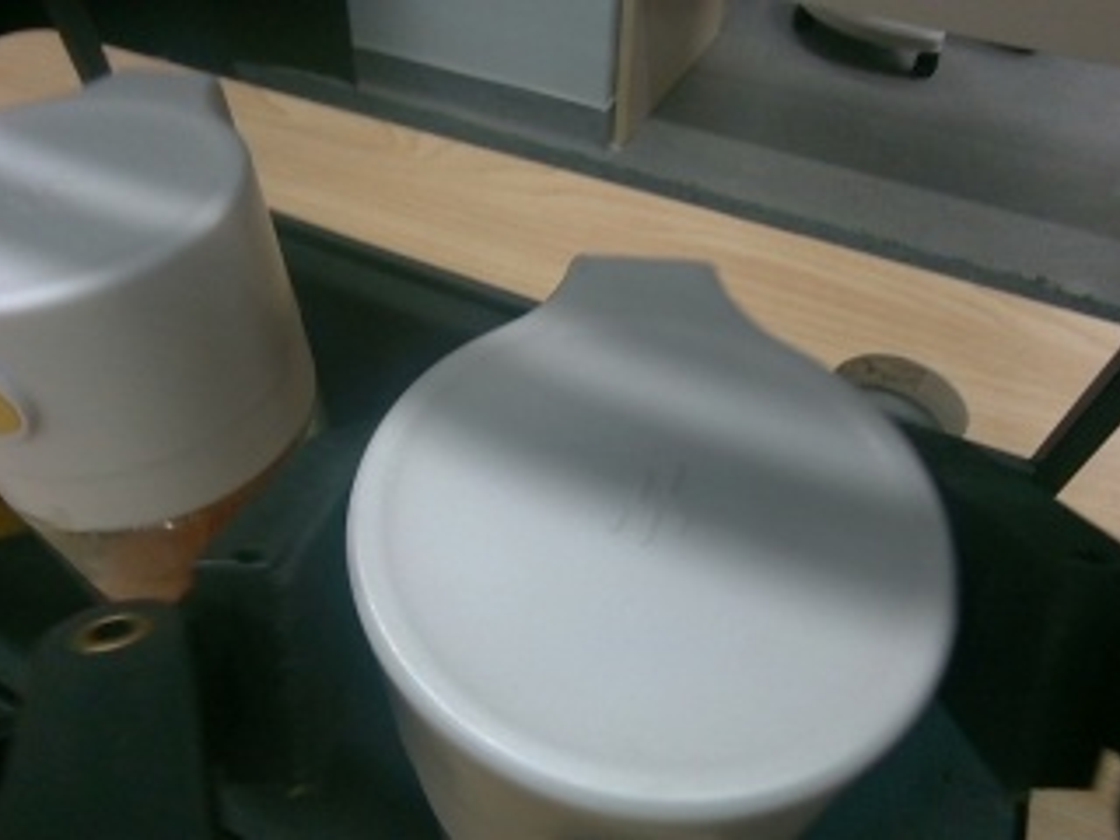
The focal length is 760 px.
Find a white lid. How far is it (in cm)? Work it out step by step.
Location: (649, 540)
Opposite edges: (424, 376), (880, 753)
Size in the image = sqrt((880 - 424)^2 + (753 - 376)^2) = 592 px
Actual size: about 6.1 cm
Distance = focal length * actual size / size in the image = 760 * 6.1 / 592 = 7.8 cm
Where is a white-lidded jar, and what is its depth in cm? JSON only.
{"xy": [26, 299], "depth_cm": 11.0}
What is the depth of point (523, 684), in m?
0.067
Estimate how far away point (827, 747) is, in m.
0.064
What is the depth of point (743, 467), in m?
0.084
